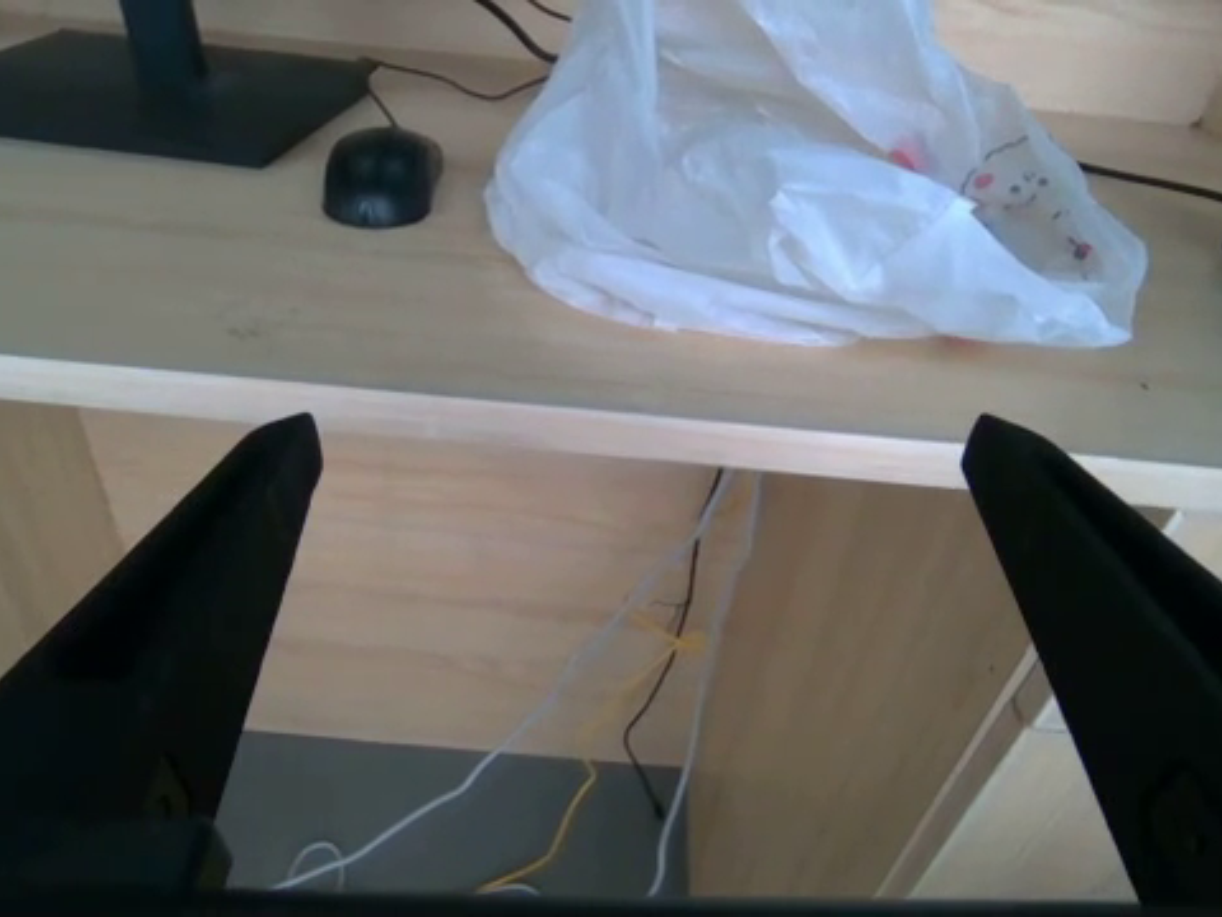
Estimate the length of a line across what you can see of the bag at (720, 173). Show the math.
Real size: about 26.4 cm
Edge pixels: (492, 173), (1083, 173)
Size in pixels = 1083 - 492 = 591 px
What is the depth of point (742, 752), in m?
0.808
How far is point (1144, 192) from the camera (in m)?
0.475
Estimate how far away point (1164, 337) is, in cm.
32.9
